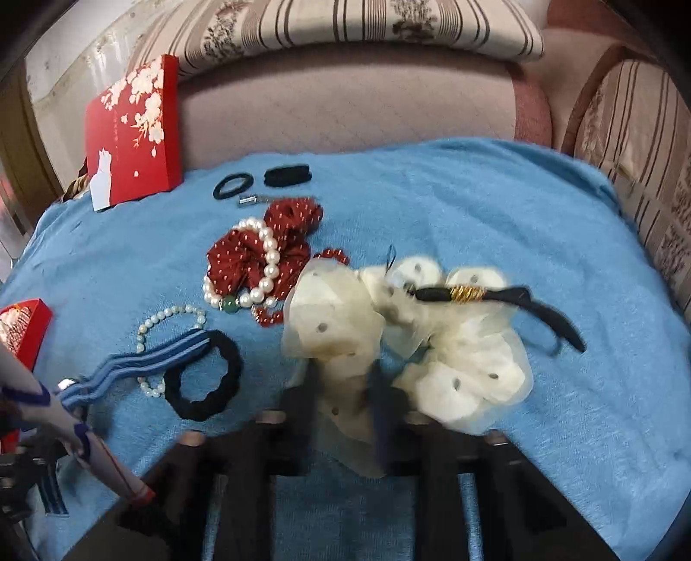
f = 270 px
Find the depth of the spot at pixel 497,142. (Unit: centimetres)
Somewhere near 29.5 cm.
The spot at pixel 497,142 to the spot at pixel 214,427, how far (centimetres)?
Best guess: 46.1 cm.
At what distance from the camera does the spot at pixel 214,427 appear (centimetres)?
Close to 11.6 cm.
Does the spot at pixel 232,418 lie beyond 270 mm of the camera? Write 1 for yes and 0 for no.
0
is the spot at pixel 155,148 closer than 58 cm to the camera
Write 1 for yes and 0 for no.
1
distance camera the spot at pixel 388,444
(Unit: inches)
The camera is 2.7 in from the spot at pixel 388,444.
